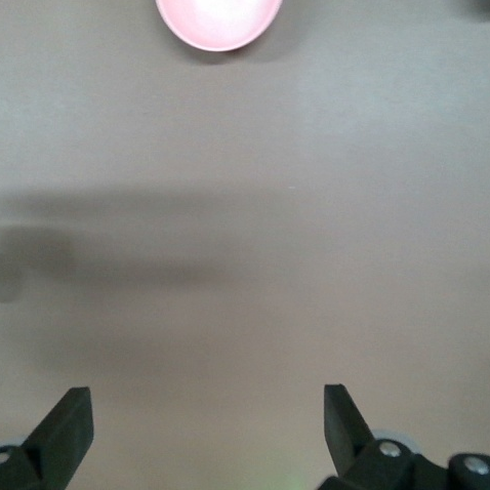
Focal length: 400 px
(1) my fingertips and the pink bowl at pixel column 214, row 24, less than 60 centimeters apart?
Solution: yep
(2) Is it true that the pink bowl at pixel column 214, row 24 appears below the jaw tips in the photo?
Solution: nope
